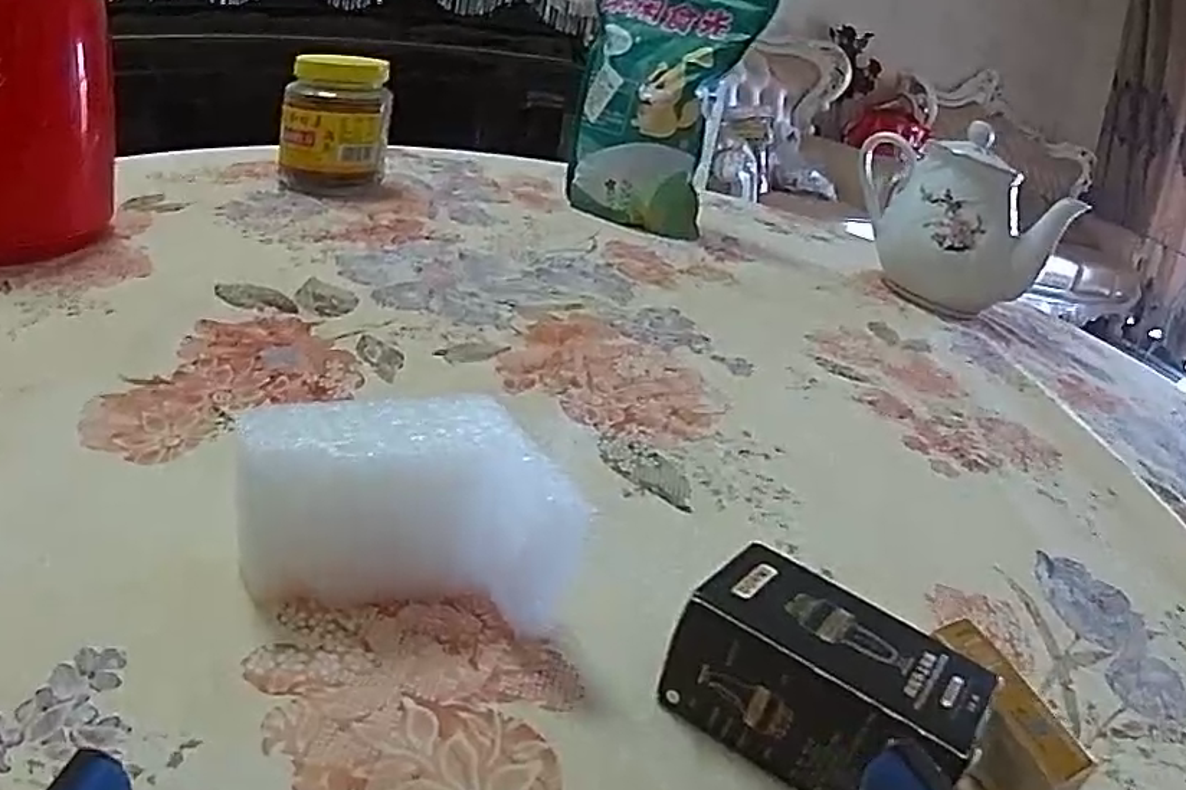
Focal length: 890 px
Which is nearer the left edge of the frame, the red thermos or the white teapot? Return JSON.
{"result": "the red thermos"}

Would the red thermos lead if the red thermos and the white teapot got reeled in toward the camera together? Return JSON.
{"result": "yes"}

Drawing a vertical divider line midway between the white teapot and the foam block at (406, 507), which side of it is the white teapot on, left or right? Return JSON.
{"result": "right"}

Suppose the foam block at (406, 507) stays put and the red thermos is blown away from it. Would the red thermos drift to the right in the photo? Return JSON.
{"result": "no"}

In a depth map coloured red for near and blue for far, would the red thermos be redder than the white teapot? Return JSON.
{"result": "yes"}

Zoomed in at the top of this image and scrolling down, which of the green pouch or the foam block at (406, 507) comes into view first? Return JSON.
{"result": "the green pouch"}

